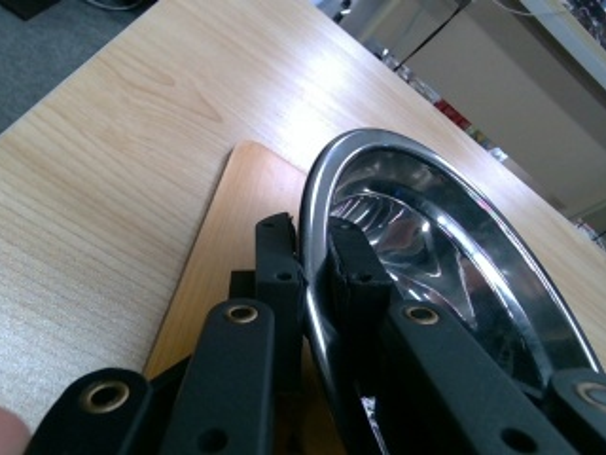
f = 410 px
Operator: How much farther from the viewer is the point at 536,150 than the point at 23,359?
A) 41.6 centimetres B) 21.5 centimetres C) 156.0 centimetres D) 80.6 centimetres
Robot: C)
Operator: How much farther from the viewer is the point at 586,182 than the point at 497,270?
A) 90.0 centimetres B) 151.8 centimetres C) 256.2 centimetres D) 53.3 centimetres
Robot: B)
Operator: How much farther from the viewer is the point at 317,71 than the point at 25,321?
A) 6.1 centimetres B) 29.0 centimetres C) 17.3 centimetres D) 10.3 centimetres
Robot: C)
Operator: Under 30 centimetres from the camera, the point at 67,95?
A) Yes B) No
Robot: A)
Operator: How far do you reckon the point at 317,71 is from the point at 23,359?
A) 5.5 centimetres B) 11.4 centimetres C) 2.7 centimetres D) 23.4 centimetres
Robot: D)
